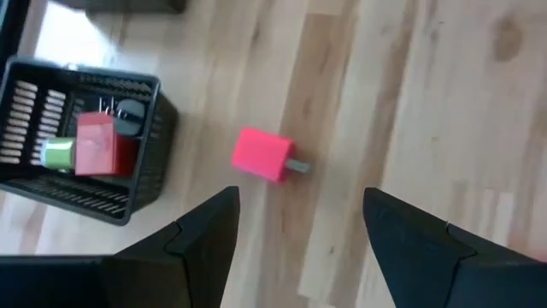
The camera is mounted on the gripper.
How far are the tips of the gripper jaws from the pink block at (262, 151) (inches)? 4 in
Which one is the hand closer to, the green charger block at (57, 146) or the red block at (107, 151)? the red block
